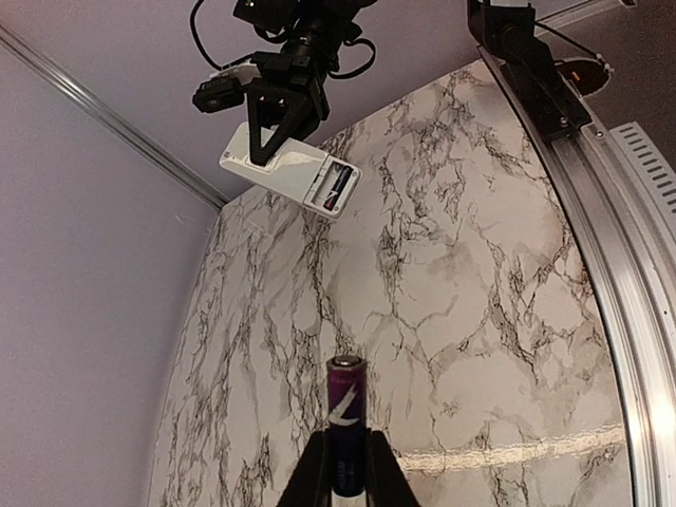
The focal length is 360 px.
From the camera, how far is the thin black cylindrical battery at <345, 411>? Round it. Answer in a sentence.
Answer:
It's roughly 8 cm from the lens.
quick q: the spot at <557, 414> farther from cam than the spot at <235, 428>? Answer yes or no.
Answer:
No.
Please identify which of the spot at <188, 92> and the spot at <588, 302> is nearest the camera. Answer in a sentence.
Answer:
The spot at <588, 302> is the nearer one.
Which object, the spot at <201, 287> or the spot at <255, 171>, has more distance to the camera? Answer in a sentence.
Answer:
My answer is the spot at <201, 287>.
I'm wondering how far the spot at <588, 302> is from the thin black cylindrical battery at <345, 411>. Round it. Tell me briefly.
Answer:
roughly 27 cm
